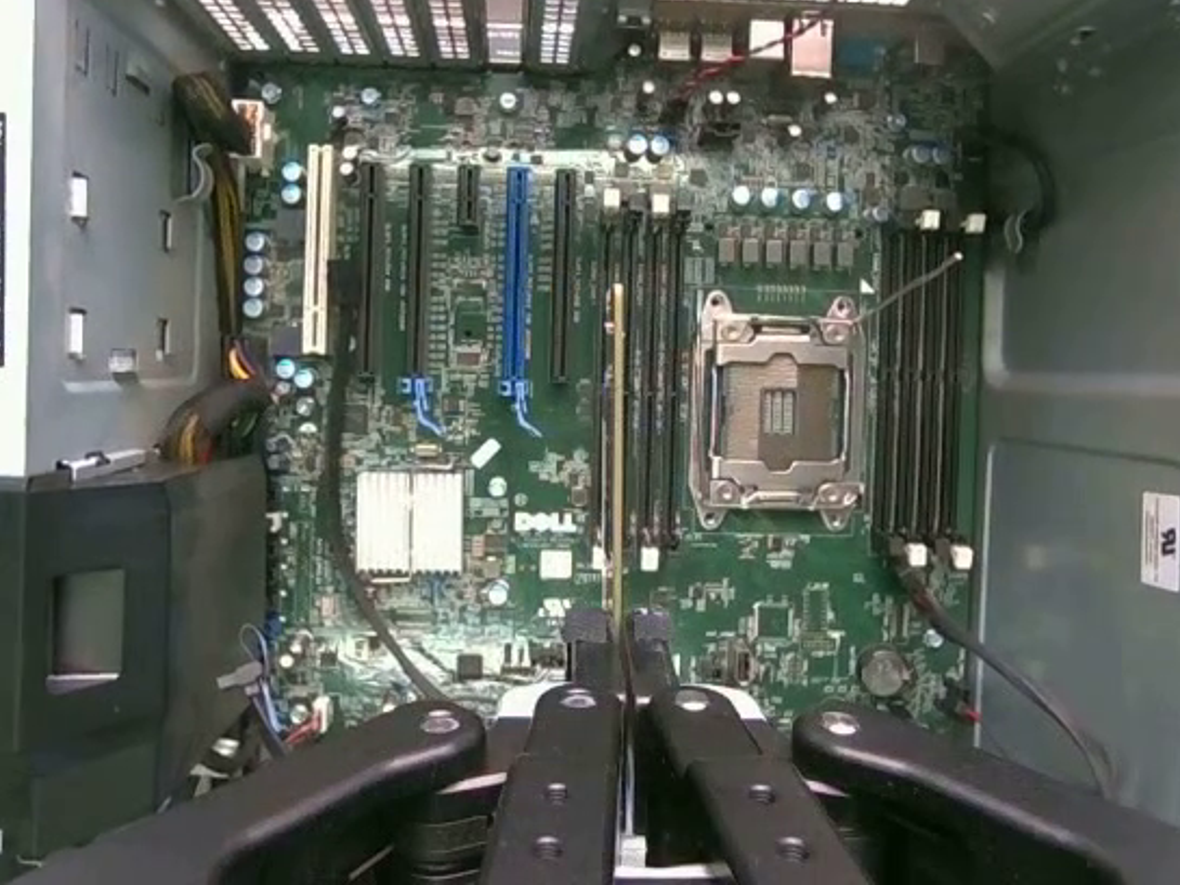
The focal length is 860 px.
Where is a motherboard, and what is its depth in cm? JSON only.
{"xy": [602, 262], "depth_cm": 36.4}
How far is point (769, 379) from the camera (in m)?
0.370
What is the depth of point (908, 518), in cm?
37.3
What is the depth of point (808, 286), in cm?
37.2
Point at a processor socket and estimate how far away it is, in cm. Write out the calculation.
Position in the image: (776, 377)
Endpoints: (776, 508), (780, 316)
Span in the image = sqrt((780 - 776)**2 + (508 - 316)**2) = 192 px
Actual span ~ 8.3 cm
Depth = focal length * actual span / span in the image = 860 * 8.3 / 192 = 37.2 cm
